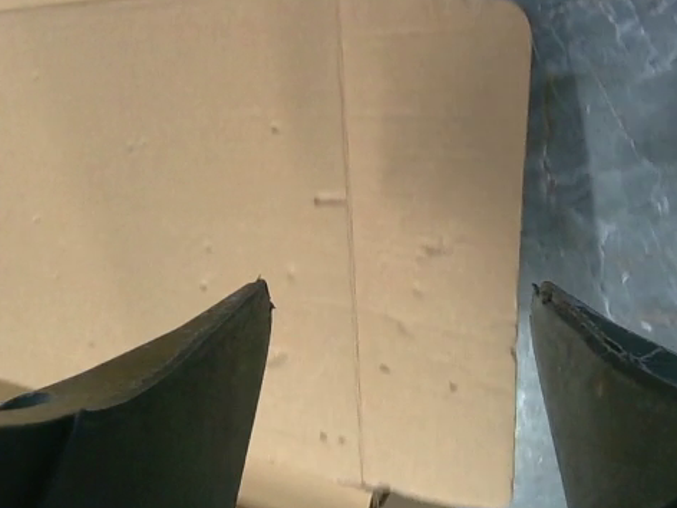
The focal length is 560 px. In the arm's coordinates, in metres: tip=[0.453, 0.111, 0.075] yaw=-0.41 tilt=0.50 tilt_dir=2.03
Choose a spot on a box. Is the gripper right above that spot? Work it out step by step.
Box: at (191, 109)
Where the gripper would land: (434, 243)
Gap right in the image ≈ -0.101 m
Gap up in the image ≈ 0.022 m
Image right, in the arm's axes = (cos(yaw), sin(yaw)) = (cos(-0.41), sin(-0.41)) = (0.917, -0.399)
Image up, in the arm's axes = (-sin(yaw), cos(yaw)) = (0.399, 0.917)
Move = gap right × image right + gap up × image up = -0.101 × (0.917, -0.399) + 0.022 × (0.399, 0.917) = (-0.084, 0.060) m
New position = tip + move = (0.453, 0.111) + (-0.084, 0.060) = (0.369, 0.171) m
Length of the move = √((-0.084)² + 0.060²) = 0.103 m
Lined up (within 0.02 m)? 0.103 ≥ 0.02, so no
